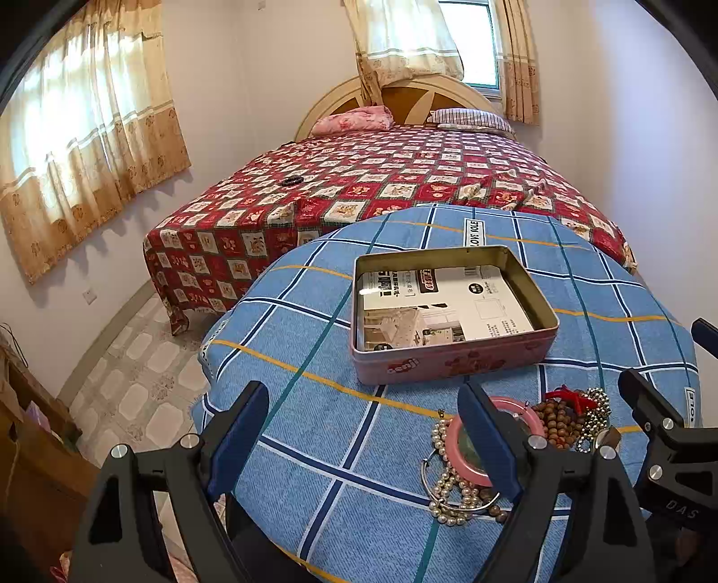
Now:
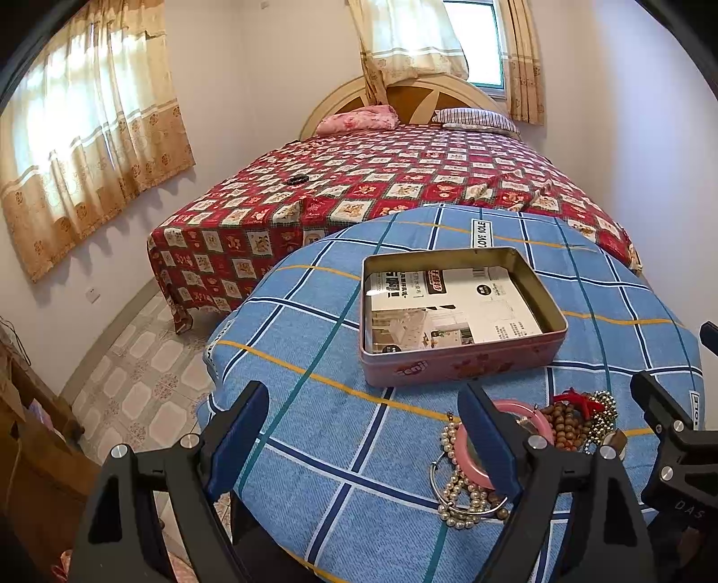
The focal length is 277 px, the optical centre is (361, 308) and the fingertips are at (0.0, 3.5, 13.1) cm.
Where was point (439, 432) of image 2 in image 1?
[431, 430]
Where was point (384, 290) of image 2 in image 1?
[376, 289]
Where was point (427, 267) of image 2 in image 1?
[419, 266]
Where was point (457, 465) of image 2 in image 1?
[448, 462]
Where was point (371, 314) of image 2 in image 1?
[364, 313]
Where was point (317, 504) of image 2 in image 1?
[309, 500]
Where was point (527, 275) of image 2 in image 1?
[519, 274]
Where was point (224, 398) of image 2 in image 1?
[217, 397]
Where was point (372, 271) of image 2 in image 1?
[364, 271]
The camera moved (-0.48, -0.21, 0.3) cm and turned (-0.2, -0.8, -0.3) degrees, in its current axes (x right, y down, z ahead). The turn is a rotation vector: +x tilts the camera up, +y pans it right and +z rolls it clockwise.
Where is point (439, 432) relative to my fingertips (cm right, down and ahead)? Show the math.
In image 1: (431, 430)
Lens distortion: too large to triangulate
Estimated depth ≈ 20.9 cm
Right of the camera ≈ 6.5 cm
Down from the camera ≈ 10.4 cm
Offset = (right, down, depth) - fingertips = (6.5, 10.4, 20.9) - (0.0, 3.5, 13.1) = (6.5, 6.9, 7.8) cm
Is that point where the fingertips would close? no
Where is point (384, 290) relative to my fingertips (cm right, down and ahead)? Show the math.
In image 1: (376, 289)
Lens distortion: small
Without the rotation = (376, 289) rotated by (0.2, 0.8, 0.3) degrees = (380, 288)
Shift in x = 380 - 384 = -4 px, too small to triangulate
Estimated depth ≈ 34.4 cm
Right of the camera = (x - centre x) * depth / focal length = (384 - 361) * 34.4 / 277 = 2.9 cm
Down from the camera = (y - centre y) * depth / focal length = (290 - 308) * 34.4 / 277 = -2.2 cm
Offset = (right, down, depth) - fingertips = (2.9, -2.2, 34.4) - (0.0, 3.5, 13.1) = (2.9, -5.7, 21.3) cm
Is that point where the fingertips would close? no
